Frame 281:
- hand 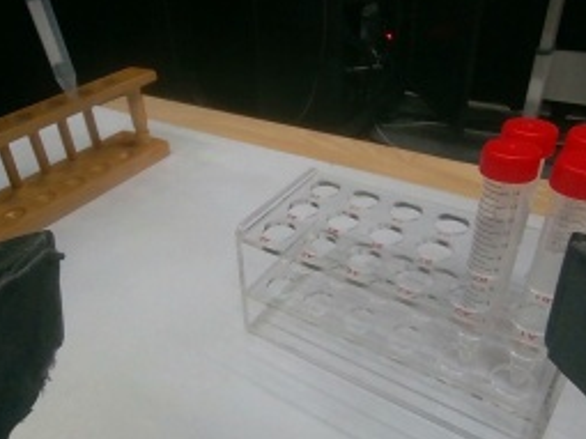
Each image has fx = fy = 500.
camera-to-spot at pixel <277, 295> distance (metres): 0.277
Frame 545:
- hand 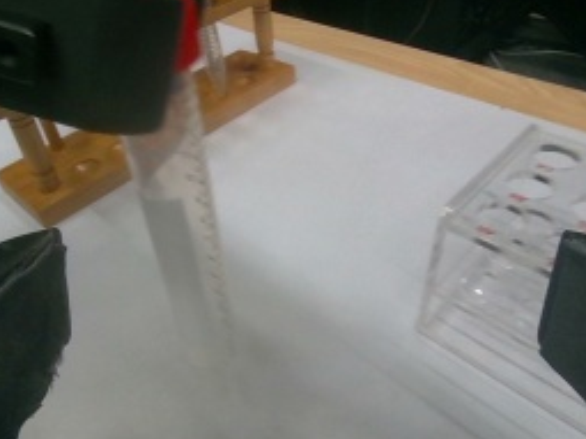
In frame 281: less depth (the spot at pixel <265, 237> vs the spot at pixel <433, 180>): spot at pixel <265, 237>
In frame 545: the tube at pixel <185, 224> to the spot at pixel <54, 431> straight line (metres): 0.153
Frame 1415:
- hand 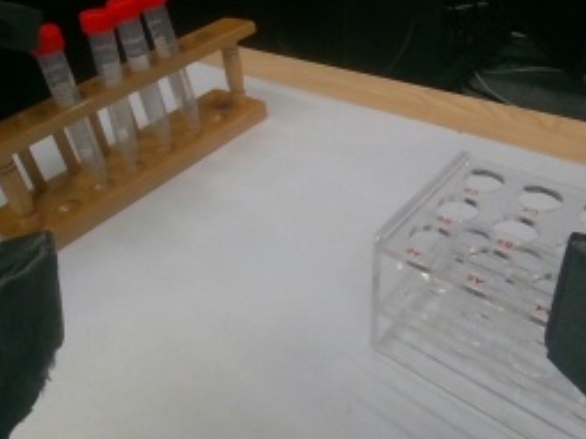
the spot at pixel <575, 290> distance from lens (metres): 0.084
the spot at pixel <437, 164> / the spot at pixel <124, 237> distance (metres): 0.228
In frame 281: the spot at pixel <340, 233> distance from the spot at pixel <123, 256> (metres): 0.183
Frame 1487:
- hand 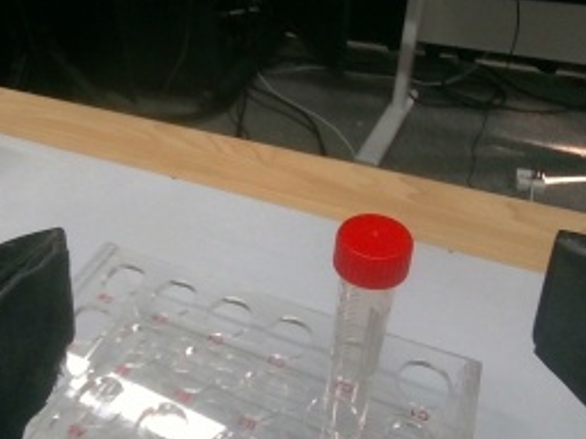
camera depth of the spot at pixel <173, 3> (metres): 1.395
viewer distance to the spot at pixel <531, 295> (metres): 0.290
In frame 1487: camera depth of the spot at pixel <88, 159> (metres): 0.388
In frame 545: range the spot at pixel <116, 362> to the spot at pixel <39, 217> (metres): 0.122
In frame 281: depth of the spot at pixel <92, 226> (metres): 0.394
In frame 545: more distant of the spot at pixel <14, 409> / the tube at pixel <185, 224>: tube at pixel <185, 224>
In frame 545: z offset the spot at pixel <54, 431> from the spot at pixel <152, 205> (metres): 0.099
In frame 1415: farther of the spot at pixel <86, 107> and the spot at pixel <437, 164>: spot at pixel <437, 164>
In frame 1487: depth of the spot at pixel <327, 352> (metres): 0.176
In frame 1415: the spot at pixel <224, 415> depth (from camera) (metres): 0.228
